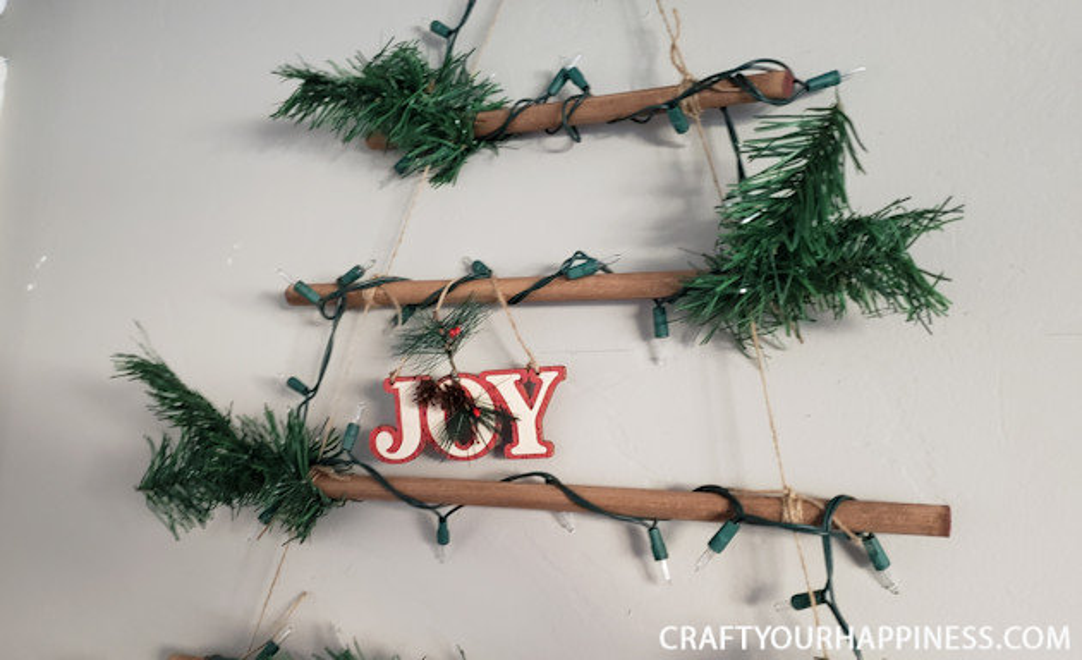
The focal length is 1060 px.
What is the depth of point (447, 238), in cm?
79.5
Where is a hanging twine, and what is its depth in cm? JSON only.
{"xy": [349, 346], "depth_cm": 81.3}
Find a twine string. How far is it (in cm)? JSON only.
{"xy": [514, 325], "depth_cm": 75.0}
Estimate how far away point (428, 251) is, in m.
0.799
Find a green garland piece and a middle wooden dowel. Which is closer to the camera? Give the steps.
Green garland piece: at (811, 239), depth ≈ 63.4 cm
Middle wooden dowel: at (519, 284), depth ≈ 74.3 cm
Depths: 63.4 < 74.3
Closer to the camera: green garland piece
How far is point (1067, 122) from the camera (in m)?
0.658
